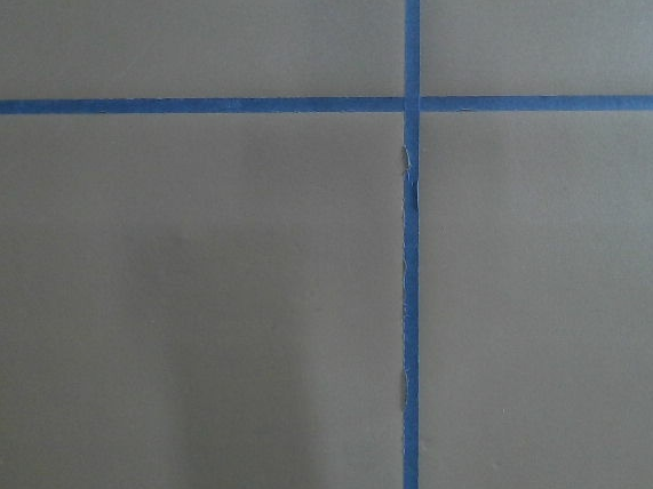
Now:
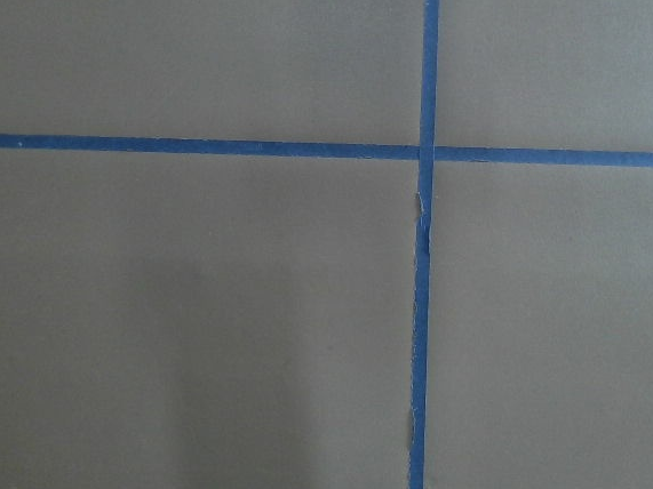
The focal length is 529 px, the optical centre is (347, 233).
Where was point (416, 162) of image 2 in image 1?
[402, 114]
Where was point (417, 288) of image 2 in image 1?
[407, 245]
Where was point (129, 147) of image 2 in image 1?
[103, 110]
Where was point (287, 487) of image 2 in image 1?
[279, 452]
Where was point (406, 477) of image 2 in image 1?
[401, 438]
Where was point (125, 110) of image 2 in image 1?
[96, 70]
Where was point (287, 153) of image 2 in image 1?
[266, 109]
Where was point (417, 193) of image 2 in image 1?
[404, 146]
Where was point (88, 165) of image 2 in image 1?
[61, 129]
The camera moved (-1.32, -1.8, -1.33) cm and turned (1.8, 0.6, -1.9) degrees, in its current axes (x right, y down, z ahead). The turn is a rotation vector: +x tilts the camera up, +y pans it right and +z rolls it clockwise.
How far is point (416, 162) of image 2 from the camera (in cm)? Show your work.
In image 1: (402, 114)
Lens distortion: small
Without the rotation = (402, 114) rotated by (-1.8, -0.6, 1.9) degrees = (400, 133)
Shift in y = 133 - 162 = -29 px
Pixels from centre = 133 - 233 = -100 px
Depth = (focal length × move down - pixels from centre × move ahead) / shift = (529 × (-1.8) - (-100) × (-1.33)) / (-29) = (-952.2 - 133) / (-29) = -1085.2 / (-29) = 37.4 cm
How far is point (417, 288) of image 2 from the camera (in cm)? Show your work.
In image 1: (407, 245)
Lens distortion: small
Without the rotation = (407, 245) rotated by (-1.8, -0.6, 1.9) degrees = (401, 264)
Shift in y = 264 - 288 = -24 px
Pixels from centre = 264 - 233 = 31 px
Depth = (focal length × move down - pixels from centre × move ahead) / shift = (529 × (-1.8) - 31 × (-1.33)) / (-24) = (-952.2 - (-41.23)) / (-24) = -910.97 / (-24) = 38.0 cm
